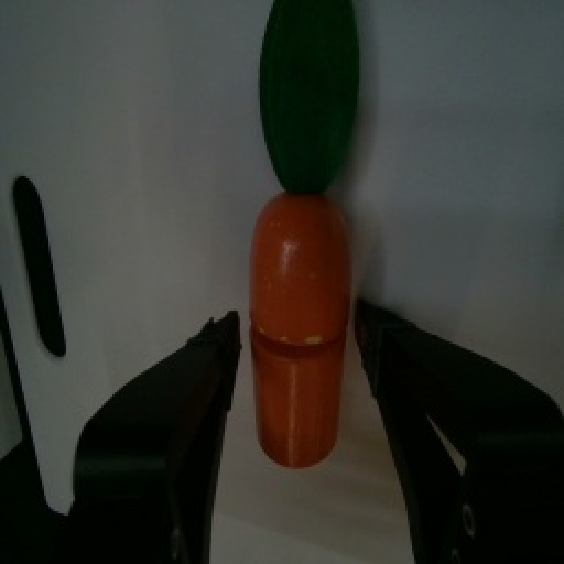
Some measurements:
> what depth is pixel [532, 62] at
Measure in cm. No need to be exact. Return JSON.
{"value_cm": 10}
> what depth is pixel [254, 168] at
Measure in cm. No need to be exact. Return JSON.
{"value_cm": 14}
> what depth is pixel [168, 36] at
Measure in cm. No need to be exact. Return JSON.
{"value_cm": 13}
